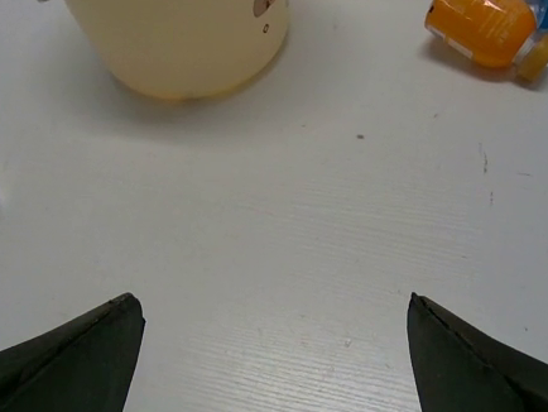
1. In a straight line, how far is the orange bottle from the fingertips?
Roughly 40.4cm.
